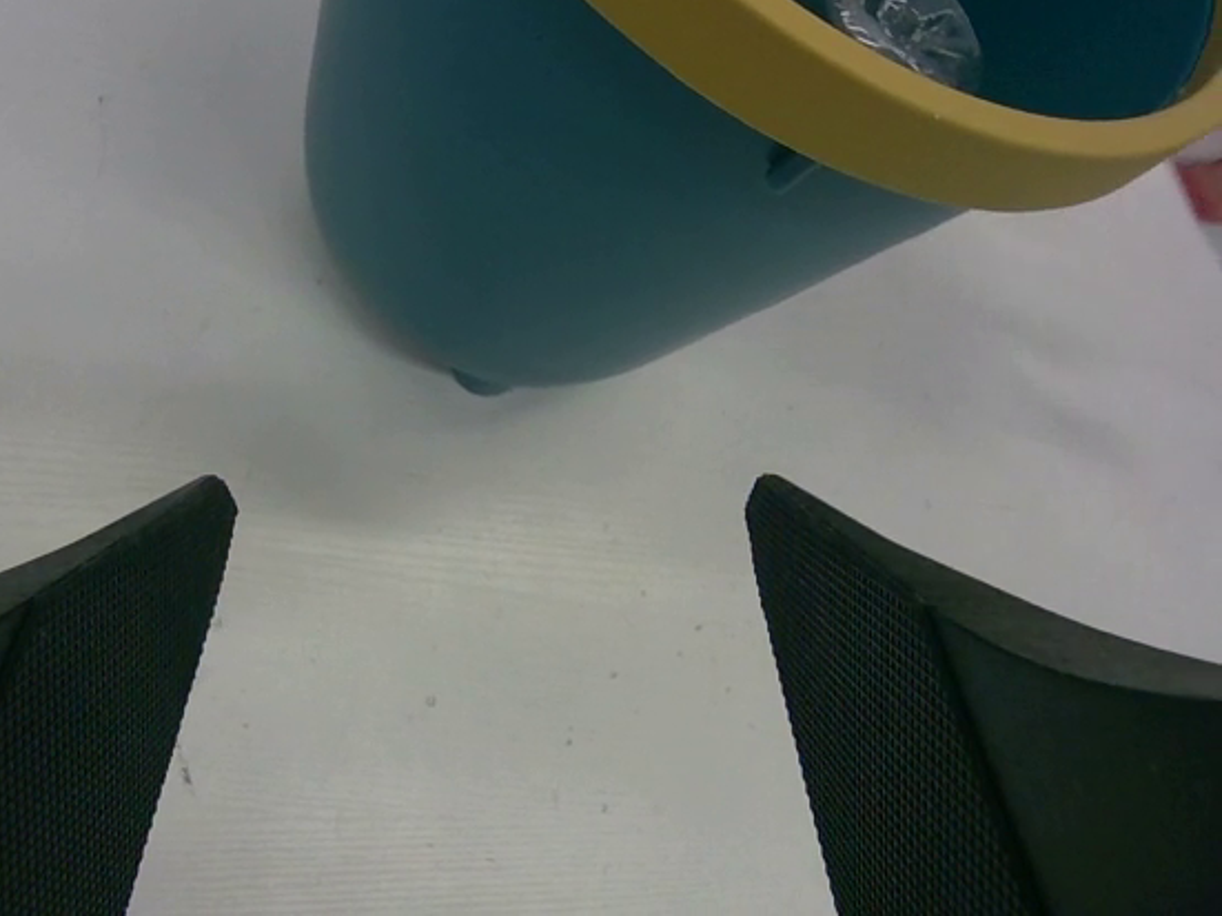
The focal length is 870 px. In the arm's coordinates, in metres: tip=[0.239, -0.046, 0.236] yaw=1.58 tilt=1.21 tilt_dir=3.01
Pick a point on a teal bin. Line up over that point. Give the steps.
Teal bin: at (568, 78)
Going straight down, the gripper lands at: (302, 629)
Offset right in the image ~ 0.017 m
Offset up in the image ~ 0.098 m
Image right, in the arm's axes = (cos(yaw), sin(yaw)) = (cos(1.58), sin(1.58)) = (-0.009, 1.000)
Image up, in the arm's axes = (-sin(yaw), cos(yaw)) = (-1.000, -0.009)
Move = offset right * image right + offset up * image up = 0.017 * (-0.009, 1.000) + 0.098 * (-1.000, -0.009) = (-0.098, 0.016) m
New position = tip + move = (0.239, -0.046) + (-0.098, 0.016) = (0.141, -0.030) m
Distance to move = sqrt((-0.098)**2 + 0.016**2) = 0.099 m
Already lined up (within 0.02 m)? 0.099 >= 0.02, so no
